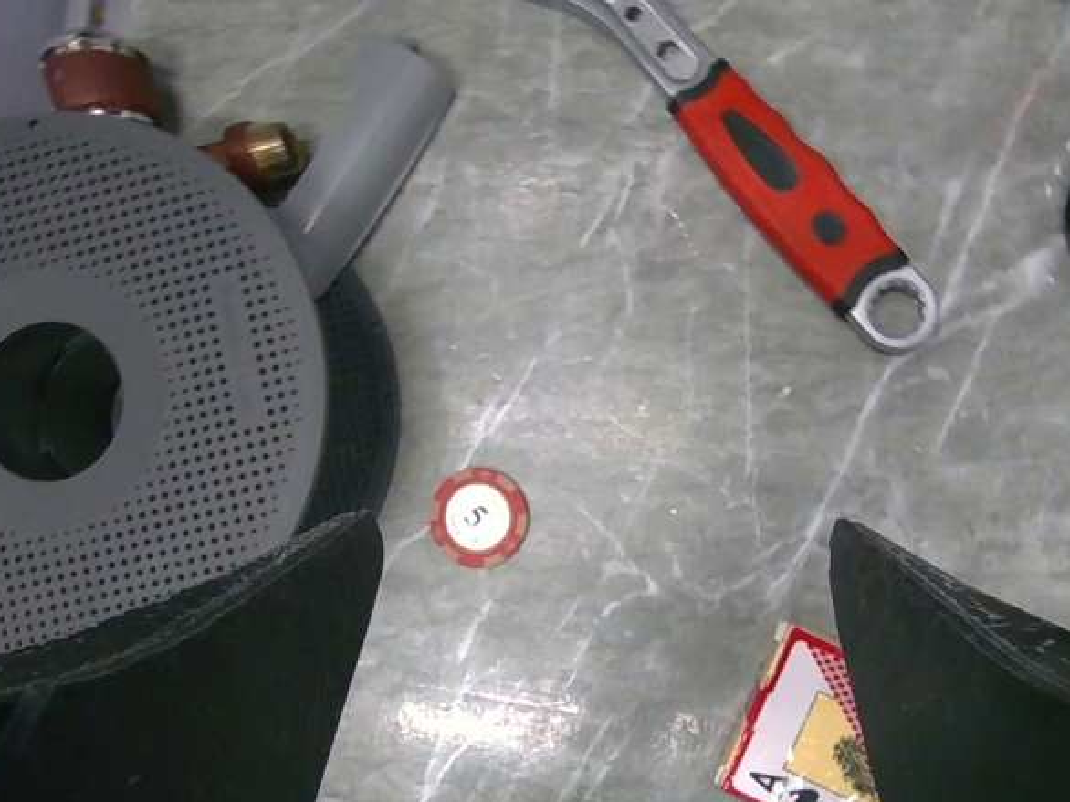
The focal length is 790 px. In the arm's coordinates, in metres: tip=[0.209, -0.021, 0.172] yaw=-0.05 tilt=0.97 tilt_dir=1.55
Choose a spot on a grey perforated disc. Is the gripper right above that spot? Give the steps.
Grey perforated disc: at (57, 220)
Where the gripper would land: (636, 522)
Gap right in the image ≈ -0.196 m
Gap up in the image ≈ 0.101 m
Image right, in the arm's axes = (cos(yaw), sin(yaw)) = (cos(-0.05), sin(-0.05)) = (0.999, -0.050)
Image up, in the arm's axes = (-sin(yaw), cos(yaw)) = (0.050, 0.999)
Move = gap right * image right + gap up * image up = -0.196 * (0.999, -0.050) + 0.101 * (0.050, 0.999) = (-0.191, 0.111) m
Target = tip + move = (0.209, -0.021) + (-0.191, 0.111) = (0.018, 0.090) m
Length of the move = sqrt((-0.191)^2 + 0.111^2) = 0.221 m
Lined up (within 0.02 m)? 0.221 >= 0.02, so no
